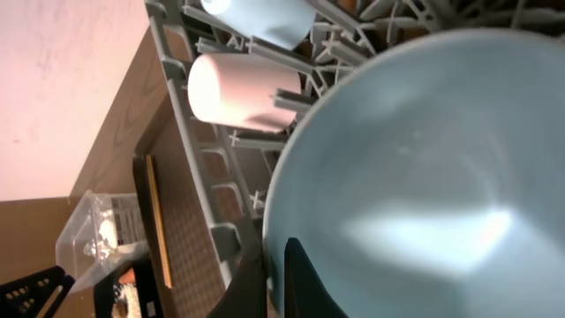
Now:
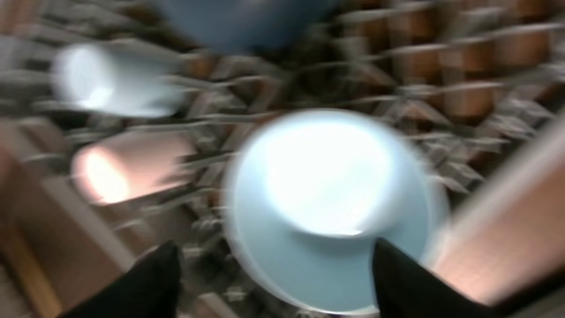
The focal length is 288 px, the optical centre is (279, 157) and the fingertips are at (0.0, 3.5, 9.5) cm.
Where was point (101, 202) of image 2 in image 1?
[197, 119]
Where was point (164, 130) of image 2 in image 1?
[272, 58]
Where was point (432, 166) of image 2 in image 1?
out of view
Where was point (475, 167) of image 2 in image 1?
out of view
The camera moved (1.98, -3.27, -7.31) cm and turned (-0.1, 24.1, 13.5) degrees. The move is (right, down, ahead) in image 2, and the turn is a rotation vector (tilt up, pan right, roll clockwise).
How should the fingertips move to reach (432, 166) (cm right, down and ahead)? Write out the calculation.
Same point in image 1: out of view, so can't triangulate
Depth ≈ 25.4 cm
Right of the camera = (x − centre x) × depth / focal length = (432 − 279) × 25.4 / 288 = 13.5 cm
Down from the camera = (y − centre y) × depth / focal length = (166 − 157) × 25.4 / 288 = 0.8 cm
From the fingertips = (right, down, depth) − fingertips = (13.5, 0.8, 25.4) − (0.0, 3.5, 9.5) = (13.5, -2.7, 15.9) cm
Between the fingers? no
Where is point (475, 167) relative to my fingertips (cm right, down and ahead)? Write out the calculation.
Same point in image 1: out of view, so can't triangulate
Depth ≈ 24.3 cm
Right of the camera ≈ 16.7 cm
Down from the camera ≈ 0.8 cm
From the fingertips = (right, down, depth) − fingertips = (16.7, 0.8, 24.3) − (0.0, 3.5, 9.5) = (16.7, -2.7, 14.8) cm
Between the fingers? no
